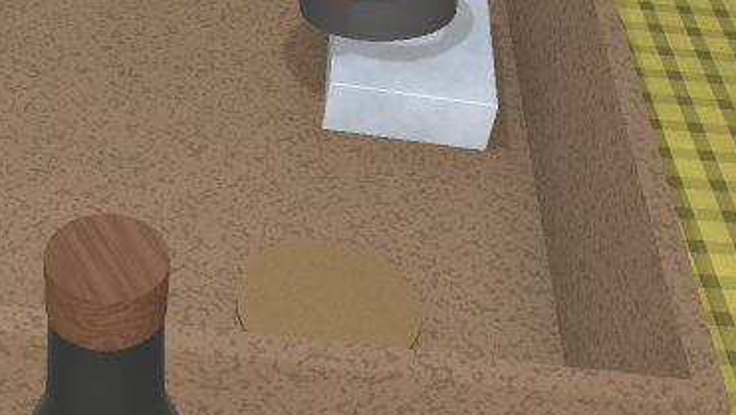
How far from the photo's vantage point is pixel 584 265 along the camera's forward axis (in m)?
0.58

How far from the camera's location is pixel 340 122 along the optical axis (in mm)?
694

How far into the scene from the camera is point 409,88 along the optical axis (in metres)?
0.68

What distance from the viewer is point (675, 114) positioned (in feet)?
2.53

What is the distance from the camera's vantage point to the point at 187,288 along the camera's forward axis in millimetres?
586

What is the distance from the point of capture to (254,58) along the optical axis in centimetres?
73.9

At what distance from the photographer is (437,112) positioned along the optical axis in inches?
27.08

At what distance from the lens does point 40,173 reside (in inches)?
24.83

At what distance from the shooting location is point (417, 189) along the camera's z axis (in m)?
0.67
